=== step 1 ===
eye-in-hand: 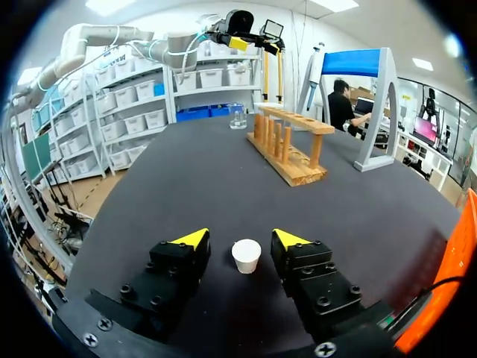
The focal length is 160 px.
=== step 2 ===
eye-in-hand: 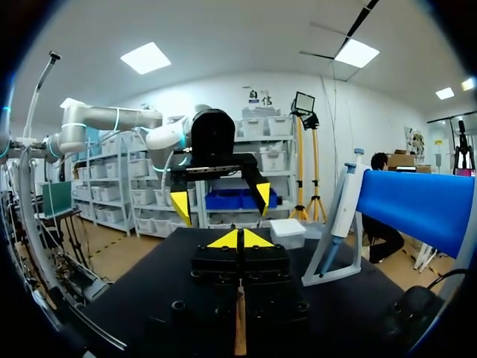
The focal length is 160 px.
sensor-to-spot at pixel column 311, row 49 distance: 59 inches
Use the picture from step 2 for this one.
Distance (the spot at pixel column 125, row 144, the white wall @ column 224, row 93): 73 inches
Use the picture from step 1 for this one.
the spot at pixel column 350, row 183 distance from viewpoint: 8 inches
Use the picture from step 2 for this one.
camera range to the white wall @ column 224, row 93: 91 inches
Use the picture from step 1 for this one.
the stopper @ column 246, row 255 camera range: 4 inches
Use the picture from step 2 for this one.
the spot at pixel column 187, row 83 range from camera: 92 inches
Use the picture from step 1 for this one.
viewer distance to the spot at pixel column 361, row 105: 62 inches
